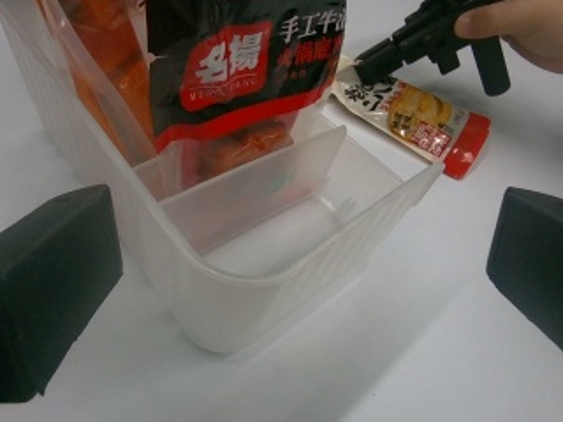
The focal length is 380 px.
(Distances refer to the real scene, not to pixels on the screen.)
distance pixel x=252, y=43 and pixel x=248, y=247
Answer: 12.2 cm
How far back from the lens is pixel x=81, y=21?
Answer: 14.7 cm
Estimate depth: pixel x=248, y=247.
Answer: 23.3 cm
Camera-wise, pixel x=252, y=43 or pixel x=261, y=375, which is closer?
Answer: pixel x=252, y=43
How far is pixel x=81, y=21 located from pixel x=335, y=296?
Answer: 18.2 cm
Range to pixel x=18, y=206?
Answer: 22.1 cm
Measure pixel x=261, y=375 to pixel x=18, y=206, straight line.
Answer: 17.0 cm
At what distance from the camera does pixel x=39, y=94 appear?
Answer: 20.7 cm
